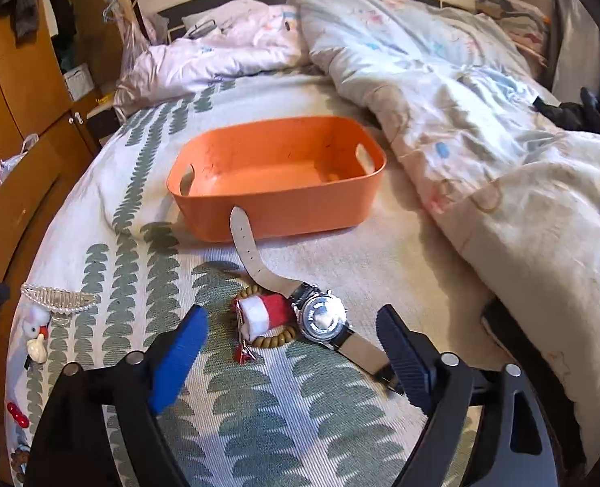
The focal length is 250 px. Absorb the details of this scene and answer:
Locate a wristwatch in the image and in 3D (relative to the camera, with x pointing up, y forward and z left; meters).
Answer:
(321, 316), at (-0.054, 0.180, -0.016)

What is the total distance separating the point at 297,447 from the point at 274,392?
45 mm

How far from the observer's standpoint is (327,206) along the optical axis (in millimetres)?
207

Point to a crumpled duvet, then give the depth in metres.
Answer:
[477, 116], 0.234 metres

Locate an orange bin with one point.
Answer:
[279,185]

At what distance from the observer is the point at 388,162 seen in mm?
304

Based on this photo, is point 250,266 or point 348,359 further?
point 250,266

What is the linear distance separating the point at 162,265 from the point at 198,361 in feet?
0.399

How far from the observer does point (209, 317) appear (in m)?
0.190

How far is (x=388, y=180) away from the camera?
284 millimetres

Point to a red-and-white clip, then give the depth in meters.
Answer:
(261, 312), 0.164 meters

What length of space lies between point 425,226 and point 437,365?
0.644 feet

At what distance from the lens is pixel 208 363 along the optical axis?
0.537ft

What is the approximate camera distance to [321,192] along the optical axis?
19.1cm

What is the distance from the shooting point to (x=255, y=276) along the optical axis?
0.207m

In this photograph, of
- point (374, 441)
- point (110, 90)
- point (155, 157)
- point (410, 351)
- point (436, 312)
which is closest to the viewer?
point (410, 351)

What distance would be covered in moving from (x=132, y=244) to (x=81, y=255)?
11.1cm

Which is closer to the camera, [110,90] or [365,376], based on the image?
[365,376]

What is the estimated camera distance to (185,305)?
0.201 meters

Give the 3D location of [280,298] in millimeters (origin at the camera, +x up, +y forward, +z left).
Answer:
(-40, 180, 14)

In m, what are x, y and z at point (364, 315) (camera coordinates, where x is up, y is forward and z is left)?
(-0.057, 0.190, -0.052)

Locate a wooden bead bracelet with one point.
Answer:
(273, 340)
